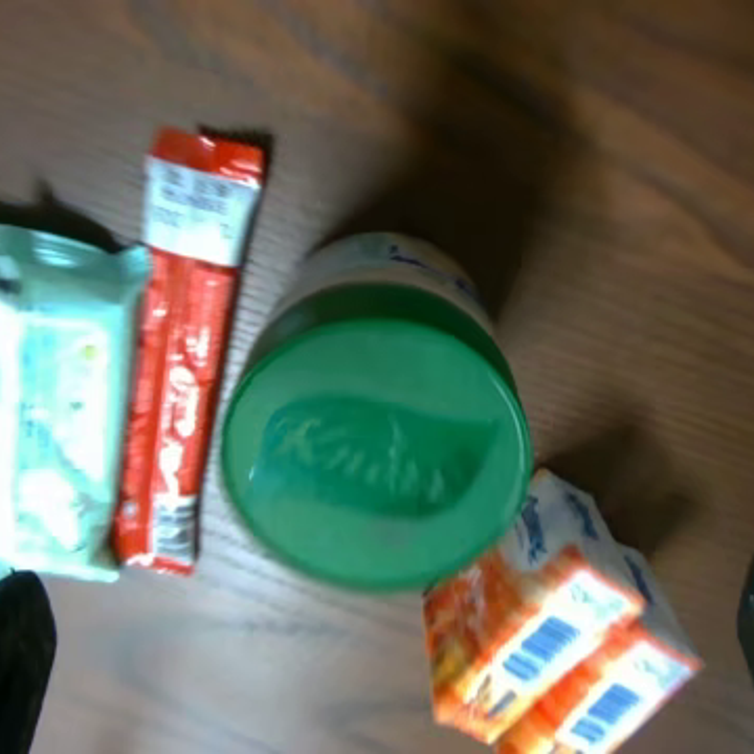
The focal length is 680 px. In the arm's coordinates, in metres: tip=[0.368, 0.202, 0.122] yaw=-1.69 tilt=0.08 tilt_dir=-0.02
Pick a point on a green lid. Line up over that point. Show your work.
Green lid: at (375, 457)
Spot straight below the gripper: (383, 460)
Offset right in the picture ≈ -0.002 m
Offset up in the picture ≈ 0.001 m
Picture right, in the arm's axes = (cos(yaw), sin(yaw)) = (cos(-1.69), sin(-1.69)) = (-0.119, -0.993)
Picture up, in the arm's axes = (-sin(yaw), cos(yaw)) = (0.993, -0.119)
Move = offset right × picture right + offset up × picture up = -0.002 × (-0.119, -0.993) + 0.001 × (0.993, -0.119) = (0.001, 0.002) m
Goal = tip + move = (0.368, 0.202) + (0.001, 0.002) = (0.369, 0.204) m
Distance to move = √(0.001² + 0.002²) = 0.002 m
Lined up already (within 0.02 m)? 0.002 < 0.02, so yes
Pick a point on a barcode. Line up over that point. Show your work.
Barcode: at (551, 637)
Spot straight below the gripper: (383, 460)
Offset right in the picture ≈ 0.049 m
Offset up in the picture ≈ -0.075 m
Picture right, in the arm's axes = (cos(yaw), sin(yaw)) = (cos(-1.69), sin(-1.69)) = (-0.119, -0.993)
Picture up, in the arm's axes = (-sin(yaw), cos(yaw)) = (0.993, -0.119)
Move = offset right × picture right + offset up × picture up = 0.049 × (-0.119, -0.993) + (-0.075) × (0.993, -0.119) = (-0.080, -0.040) m
Goal = tip + move = (0.368, 0.202) + (-0.080, -0.040) = (0.288, 0.162) m
Distance to move = √((-0.080)² + (-0.040)²) = 0.089 m
Lined up already (within 0.02 m)? 0.089 ≥ 0.02, so no
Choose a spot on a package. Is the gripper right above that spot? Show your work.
Package: at (204, 170)
Spot straight below the gripper: (383, 460)
Offset right in the picture ≈ -0.052 m
Offset up in the picture ≈ 0.054 m
Picture right, in the arm's axes = (cos(yaw), sin(yaw)) = (cos(-1.69), sin(-1.69)) = (-0.119, -0.993)
Picture up, in the arm's axes = (-sin(yaw), cos(yaw)) = (0.993, -0.119)
Move = offset right × picture right + offset up × picture up = -0.052 × (-0.119, -0.993) + 0.054 × (0.993, -0.119) = (0.060, 0.045) m
Goal = tip + move = (0.368, 0.202) + (0.060, 0.045) = (0.428, 0.247) m
Distance to move = √(0.060² + 0.045²) = 0.075 m
Lined up (within 0.02 m)? 0.075 ≥ 0.02, so no
